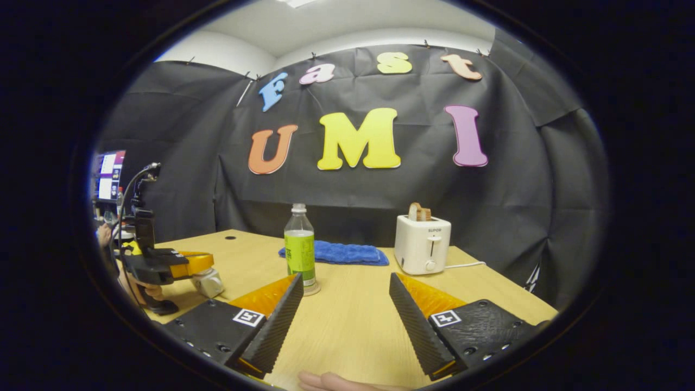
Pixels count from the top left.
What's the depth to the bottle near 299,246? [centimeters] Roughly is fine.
Approx. 33cm
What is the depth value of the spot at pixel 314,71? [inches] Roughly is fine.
Approx. 34in
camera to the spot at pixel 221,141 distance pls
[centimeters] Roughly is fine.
Approx. 103cm
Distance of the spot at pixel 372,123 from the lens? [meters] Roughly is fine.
Approx. 0.70m
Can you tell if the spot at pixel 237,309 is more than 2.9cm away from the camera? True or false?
True
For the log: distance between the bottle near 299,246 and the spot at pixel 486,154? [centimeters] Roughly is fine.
Approx. 72cm
